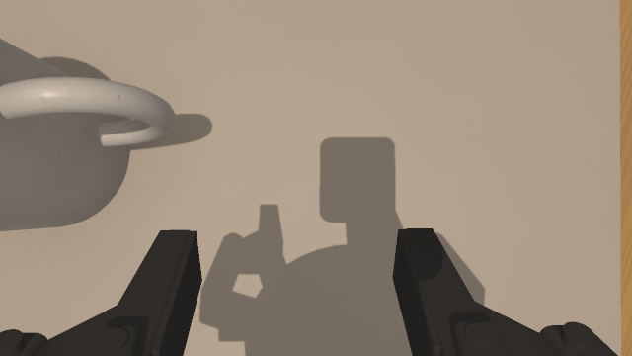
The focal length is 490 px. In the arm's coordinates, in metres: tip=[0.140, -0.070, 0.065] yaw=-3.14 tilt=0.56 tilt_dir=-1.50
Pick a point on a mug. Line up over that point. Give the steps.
Mug: at (66, 147)
Going straight down, the gripper lands at: (308, 229)
Offset right in the picture ≈ -0.083 m
Offset up in the picture ≈ 0.031 m
Picture right, in the arm's axes = (cos(yaw), sin(yaw)) = (cos(-3.14), sin(-3.14)) = (-1.000, -0.002)
Picture up, in the arm's axes = (-sin(yaw), cos(yaw)) = (0.002, -1.000)
Move = offset right * picture right + offset up * picture up = -0.083 * (-1.000, -0.002) + 0.031 * (0.002, -1.000) = (0.083, -0.031) m
Target = tip + move = (0.140, -0.070) + (0.083, -0.031) = (0.223, -0.101) m
Distance to move = sqrt(0.083^2 + (-0.031)^2) = 0.089 m
Lined up already (within 0.02 m)? 0.089 >= 0.02, so no
